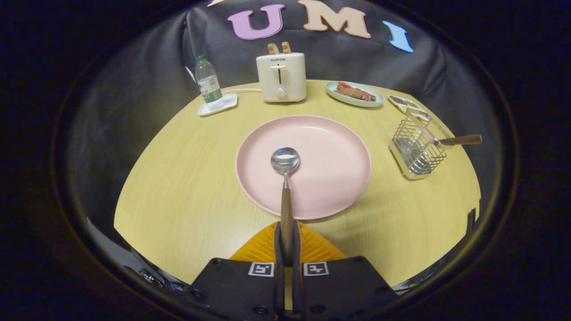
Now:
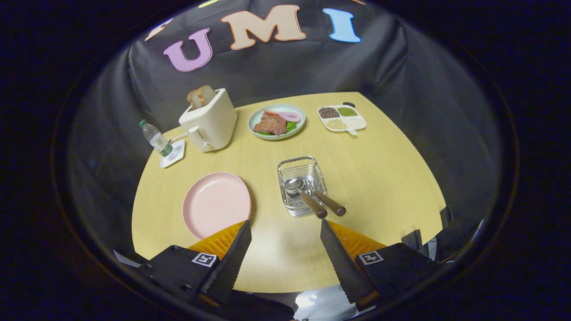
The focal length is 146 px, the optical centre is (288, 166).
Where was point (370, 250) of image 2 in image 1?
on the gripper
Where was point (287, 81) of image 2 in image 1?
[352, 69]
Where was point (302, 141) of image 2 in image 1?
[385, 115]
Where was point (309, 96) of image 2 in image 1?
[372, 86]
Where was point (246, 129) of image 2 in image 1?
[323, 93]
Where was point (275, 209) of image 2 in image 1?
[384, 168]
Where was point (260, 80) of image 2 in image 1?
[327, 61]
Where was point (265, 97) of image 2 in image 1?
[327, 79]
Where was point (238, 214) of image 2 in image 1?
[340, 169]
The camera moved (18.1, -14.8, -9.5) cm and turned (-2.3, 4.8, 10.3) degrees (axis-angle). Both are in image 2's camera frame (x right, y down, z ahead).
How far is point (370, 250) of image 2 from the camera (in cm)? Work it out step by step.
Match in image 1: it moves with the camera, so can't triangulate
Depth by eye: about 7.5 cm
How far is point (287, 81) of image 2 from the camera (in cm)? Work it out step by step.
Match in image 1: (352, 69)
Lens distortion: too large to triangulate
Depth by eye: about 62.7 cm
